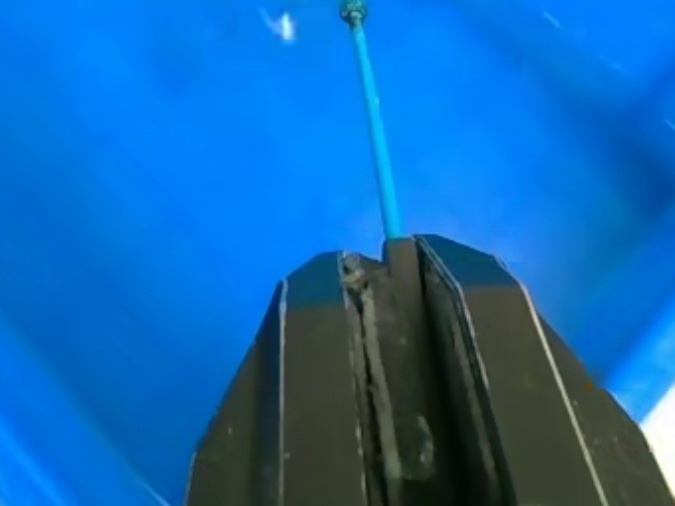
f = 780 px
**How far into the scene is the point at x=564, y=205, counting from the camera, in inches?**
Roughly 8.3 in

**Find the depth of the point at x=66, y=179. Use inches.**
Roughly 8.0 in

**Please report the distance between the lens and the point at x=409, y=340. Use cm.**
Roughly 7.4 cm

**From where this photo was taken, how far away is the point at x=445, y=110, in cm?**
Roughly 21.7 cm

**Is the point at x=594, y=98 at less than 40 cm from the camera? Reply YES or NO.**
YES

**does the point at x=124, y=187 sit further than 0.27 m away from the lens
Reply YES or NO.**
NO

